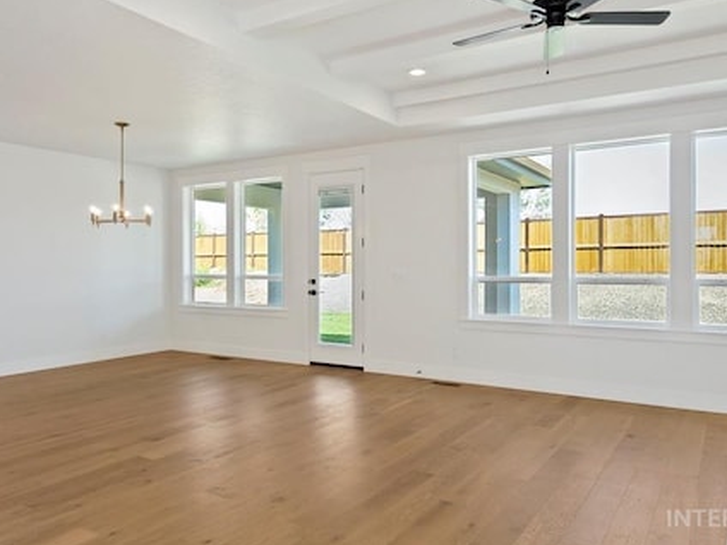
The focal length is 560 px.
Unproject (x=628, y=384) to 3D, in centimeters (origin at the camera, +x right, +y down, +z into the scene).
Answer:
(247, 104, 547)

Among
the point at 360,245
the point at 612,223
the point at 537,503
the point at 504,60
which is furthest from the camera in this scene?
the point at 360,245

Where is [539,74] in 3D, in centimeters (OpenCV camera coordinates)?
(154, -175, 495)

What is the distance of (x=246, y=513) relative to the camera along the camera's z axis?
296 cm

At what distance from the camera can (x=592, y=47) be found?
447 centimetres

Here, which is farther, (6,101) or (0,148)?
(0,148)

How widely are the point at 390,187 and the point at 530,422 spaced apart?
10.4ft

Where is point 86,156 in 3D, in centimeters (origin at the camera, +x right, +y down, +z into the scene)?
(-378, -158, 734)

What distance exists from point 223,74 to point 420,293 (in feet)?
11.2

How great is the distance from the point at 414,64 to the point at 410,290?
9.01 ft

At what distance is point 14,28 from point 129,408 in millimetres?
3259

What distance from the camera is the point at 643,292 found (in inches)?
217

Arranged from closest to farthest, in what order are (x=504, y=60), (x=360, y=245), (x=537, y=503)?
(x=537, y=503), (x=504, y=60), (x=360, y=245)

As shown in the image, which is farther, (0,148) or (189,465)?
(0,148)

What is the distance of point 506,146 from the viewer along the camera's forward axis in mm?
6025

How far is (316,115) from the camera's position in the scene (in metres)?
5.36

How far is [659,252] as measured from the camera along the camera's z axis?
214 inches

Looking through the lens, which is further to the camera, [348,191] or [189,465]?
[348,191]

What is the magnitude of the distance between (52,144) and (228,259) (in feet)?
9.08

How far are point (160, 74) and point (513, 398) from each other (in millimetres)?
4275

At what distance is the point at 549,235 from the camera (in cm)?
591

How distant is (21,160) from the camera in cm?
662

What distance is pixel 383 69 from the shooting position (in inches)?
186
